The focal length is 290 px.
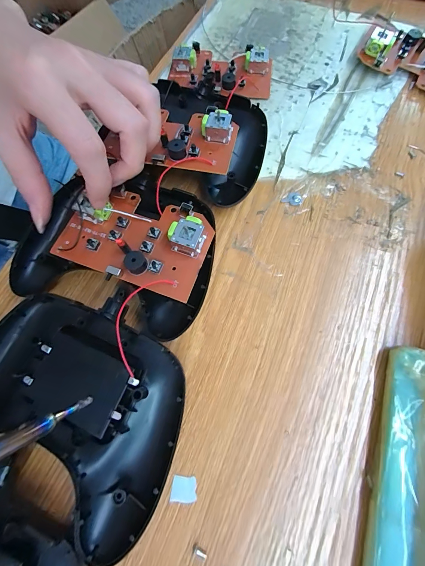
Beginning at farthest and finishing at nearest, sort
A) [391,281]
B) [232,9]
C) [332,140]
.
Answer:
[232,9], [332,140], [391,281]

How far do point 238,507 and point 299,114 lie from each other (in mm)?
255

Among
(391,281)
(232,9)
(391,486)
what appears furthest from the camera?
(232,9)

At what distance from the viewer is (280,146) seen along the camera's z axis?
0.205 m

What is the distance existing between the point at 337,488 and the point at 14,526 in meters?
0.152

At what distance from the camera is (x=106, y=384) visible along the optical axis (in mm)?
169

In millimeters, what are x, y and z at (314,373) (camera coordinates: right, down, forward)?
(57, 46, 173)

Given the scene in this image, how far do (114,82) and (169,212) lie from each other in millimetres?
80

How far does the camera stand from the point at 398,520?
0.146m

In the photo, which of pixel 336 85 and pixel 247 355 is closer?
pixel 247 355

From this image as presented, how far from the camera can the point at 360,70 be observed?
0.213 m

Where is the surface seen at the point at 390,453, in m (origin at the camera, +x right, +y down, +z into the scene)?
(0.085, 0.076, 0.154)

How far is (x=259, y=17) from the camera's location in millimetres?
240

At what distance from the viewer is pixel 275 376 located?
176 millimetres

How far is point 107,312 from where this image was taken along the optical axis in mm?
178

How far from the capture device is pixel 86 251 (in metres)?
0.177

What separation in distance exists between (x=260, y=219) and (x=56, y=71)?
0.143 m

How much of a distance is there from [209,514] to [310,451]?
0.058m

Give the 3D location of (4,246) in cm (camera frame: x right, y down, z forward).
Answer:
(-20.7, -4.3, 28.9)

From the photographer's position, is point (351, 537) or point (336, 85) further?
point (336, 85)

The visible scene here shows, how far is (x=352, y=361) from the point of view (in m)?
0.173

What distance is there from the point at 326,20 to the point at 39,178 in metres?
0.294

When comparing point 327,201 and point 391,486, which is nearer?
point 391,486
